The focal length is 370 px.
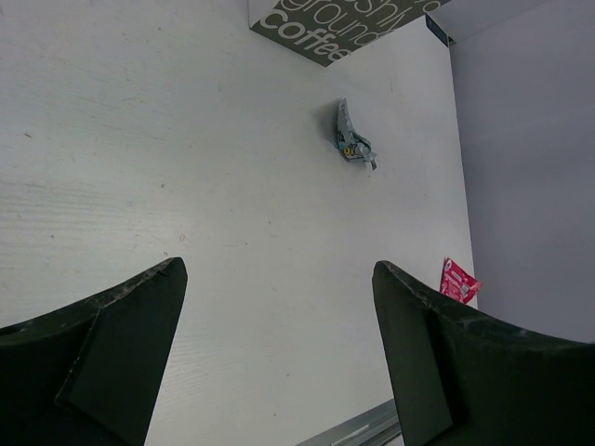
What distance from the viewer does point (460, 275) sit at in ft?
2.158

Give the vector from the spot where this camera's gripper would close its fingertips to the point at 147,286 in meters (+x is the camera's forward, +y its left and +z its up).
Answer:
(-0.038, 0.039, -0.002)

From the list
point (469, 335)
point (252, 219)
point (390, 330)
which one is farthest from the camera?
point (252, 219)

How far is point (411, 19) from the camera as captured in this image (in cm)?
38.7

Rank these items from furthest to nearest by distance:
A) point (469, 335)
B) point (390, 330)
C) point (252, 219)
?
point (252, 219) > point (390, 330) > point (469, 335)

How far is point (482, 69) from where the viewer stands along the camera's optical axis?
0.810m

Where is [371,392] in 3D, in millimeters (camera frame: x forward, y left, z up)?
(450, -100, -206)

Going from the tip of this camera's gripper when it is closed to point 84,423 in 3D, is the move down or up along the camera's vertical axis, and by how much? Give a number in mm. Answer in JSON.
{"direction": "down", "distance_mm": 26}

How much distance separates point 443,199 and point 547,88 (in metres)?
0.320

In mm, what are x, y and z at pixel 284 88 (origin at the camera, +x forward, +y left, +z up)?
(412, 6, 156)

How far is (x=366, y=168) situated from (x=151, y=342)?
1.434 feet

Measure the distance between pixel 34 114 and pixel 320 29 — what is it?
0.970 feet

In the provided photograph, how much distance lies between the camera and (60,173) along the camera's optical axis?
0.798 feet

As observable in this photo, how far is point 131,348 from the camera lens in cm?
10.1

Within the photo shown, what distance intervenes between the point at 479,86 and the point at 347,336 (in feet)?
2.249

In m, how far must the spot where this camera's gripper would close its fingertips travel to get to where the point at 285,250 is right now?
0.229

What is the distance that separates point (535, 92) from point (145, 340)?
88.1cm

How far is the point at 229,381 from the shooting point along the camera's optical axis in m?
0.312

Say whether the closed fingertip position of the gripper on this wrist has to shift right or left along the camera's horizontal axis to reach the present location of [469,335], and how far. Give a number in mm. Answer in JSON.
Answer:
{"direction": "right", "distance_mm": 41}

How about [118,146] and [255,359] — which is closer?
[118,146]

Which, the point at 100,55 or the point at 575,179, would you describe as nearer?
the point at 100,55

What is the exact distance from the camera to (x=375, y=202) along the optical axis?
51.2cm

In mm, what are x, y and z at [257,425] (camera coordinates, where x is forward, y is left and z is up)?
(326, 29, -179)

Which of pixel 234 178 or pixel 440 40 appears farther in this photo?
pixel 440 40

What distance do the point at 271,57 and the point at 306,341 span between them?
312mm

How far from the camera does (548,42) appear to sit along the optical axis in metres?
0.725

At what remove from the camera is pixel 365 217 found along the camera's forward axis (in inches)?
19.27
